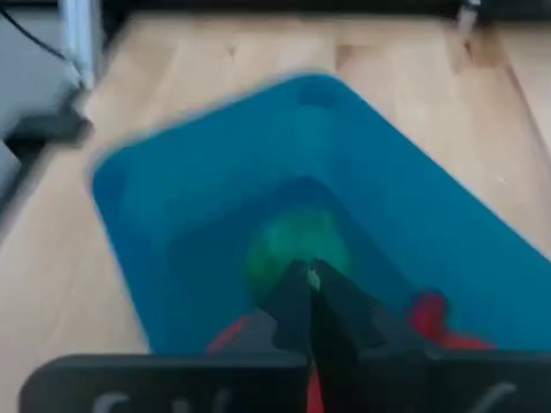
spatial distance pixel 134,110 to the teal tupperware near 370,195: 7.8 inches.
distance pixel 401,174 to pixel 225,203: 4.0 inches.
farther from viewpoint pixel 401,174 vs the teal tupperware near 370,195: The teal tupperware near 370,195.
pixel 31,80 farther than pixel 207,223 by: 3.8 inches.
